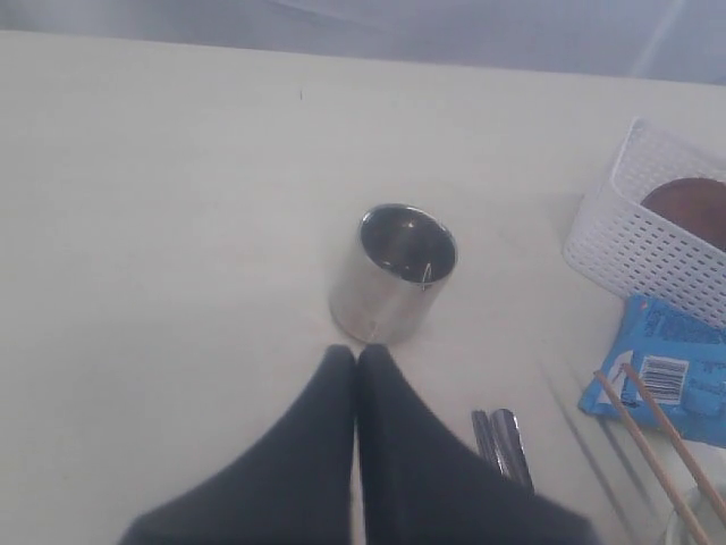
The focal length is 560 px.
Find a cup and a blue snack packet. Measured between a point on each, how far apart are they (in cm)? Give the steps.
Cup: at (399, 281), depth ≈ 33.4 cm
Blue snack packet: at (676, 352), depth ≈ 39.7 cm
Difference in the image plane ≈ 20.6 cm
Depth difference = 39.7 − 33.4 = 6.3 cm
Straight-line distance = √(difference in the image plane² + depth difference²) = √(20.6² + 6.3²) = 21.5 cm
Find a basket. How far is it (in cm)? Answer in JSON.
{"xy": [621, 244], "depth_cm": 44.5}
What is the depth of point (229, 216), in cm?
45.4
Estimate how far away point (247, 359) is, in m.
0.365
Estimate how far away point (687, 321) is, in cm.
43.3
